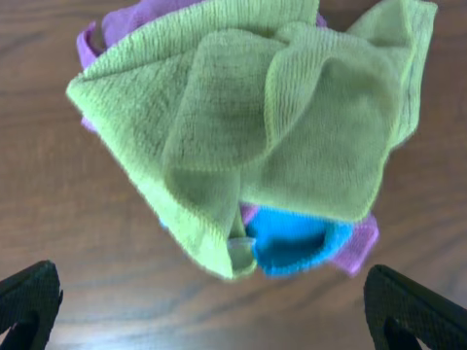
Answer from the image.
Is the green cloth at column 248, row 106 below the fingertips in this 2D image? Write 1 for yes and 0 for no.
0
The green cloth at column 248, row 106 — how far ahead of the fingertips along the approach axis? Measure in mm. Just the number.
84
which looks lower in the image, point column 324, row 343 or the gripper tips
point column 324, row 343
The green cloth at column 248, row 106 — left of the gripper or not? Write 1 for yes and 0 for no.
0
